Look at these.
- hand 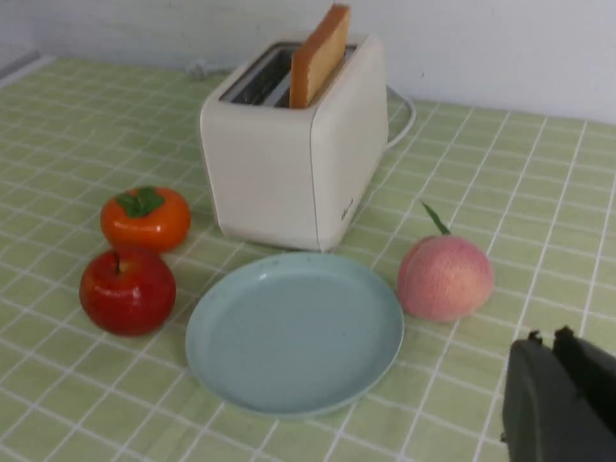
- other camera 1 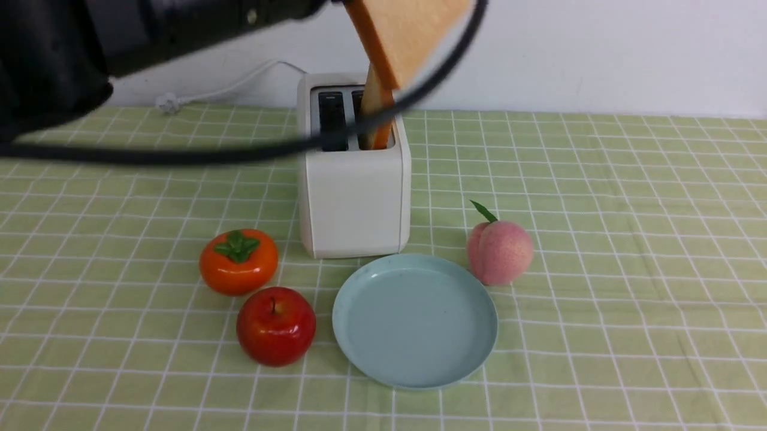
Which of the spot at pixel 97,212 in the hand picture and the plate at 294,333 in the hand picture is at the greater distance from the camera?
the spot at pixel 97,212 in the hand picture
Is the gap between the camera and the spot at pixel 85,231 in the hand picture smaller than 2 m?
yes
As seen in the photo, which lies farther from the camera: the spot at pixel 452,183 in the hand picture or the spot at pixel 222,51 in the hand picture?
the spot at pixel 222,51 in the hand picture
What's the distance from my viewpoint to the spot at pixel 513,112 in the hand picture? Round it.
0.80 m
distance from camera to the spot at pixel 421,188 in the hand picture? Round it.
0.69 m
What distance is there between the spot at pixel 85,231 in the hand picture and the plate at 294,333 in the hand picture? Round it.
0.32 m
